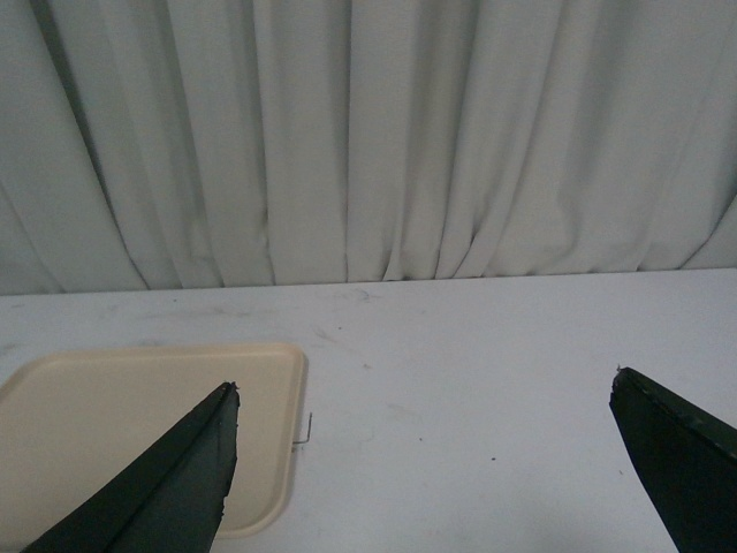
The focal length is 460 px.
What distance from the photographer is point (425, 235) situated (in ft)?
1.985

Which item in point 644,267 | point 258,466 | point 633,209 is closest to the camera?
point 258,466

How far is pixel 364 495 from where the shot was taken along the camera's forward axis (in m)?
0.365

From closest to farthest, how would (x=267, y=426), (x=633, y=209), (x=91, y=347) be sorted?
(x=267, y=426)
(x=91, y=347)
(x=633, y=209)

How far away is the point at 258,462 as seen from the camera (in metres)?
0.392

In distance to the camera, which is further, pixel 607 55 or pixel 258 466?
pixel 607 55

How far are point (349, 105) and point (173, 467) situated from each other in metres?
0.474

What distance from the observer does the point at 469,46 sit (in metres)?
0.478

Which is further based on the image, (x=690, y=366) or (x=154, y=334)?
(x=154, y=334)

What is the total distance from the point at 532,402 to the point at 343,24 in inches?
16.52

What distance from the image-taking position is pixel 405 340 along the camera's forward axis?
53.8 cm

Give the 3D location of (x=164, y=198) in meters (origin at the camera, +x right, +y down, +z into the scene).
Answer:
(-0.239, -0.097, 0.532)

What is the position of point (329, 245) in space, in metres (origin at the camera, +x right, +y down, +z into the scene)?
(-0.051, -0.047, 0.603)

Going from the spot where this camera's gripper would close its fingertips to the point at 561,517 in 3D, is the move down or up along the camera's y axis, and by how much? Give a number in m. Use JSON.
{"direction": "down", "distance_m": 0.156}

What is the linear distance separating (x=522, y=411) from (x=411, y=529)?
0.163m

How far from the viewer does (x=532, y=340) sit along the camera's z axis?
1.754 feet

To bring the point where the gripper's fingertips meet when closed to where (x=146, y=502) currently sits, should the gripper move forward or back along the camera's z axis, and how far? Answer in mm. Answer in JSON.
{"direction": "back", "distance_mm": 35}

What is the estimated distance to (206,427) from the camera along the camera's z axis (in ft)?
0.269

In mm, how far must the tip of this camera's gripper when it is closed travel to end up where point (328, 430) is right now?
346

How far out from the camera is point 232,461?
95 millimetres

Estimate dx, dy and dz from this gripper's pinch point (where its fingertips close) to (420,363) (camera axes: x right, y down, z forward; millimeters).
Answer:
(49, 66, 401)

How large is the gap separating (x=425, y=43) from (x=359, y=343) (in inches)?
13.05

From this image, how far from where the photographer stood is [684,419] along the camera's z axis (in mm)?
79

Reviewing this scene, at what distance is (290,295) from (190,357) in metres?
0.165

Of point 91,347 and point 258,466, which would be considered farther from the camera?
point 91,347

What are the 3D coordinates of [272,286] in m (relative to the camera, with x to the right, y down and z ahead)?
(-0.136, 0.006, 0.647)

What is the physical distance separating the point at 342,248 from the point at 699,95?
447 mm
